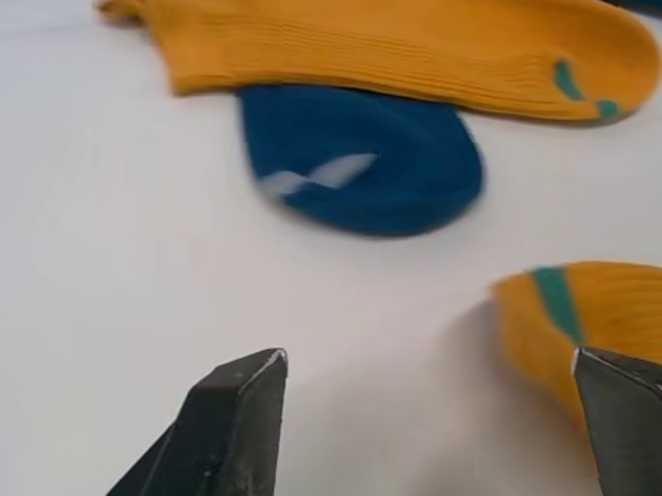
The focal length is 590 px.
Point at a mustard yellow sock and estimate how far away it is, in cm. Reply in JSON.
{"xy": [234, 18], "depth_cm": 23.8}
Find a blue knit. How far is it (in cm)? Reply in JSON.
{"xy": [373, 164], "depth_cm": 19.7}
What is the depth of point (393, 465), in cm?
14.2
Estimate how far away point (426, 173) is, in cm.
19.8
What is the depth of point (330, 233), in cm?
19.0
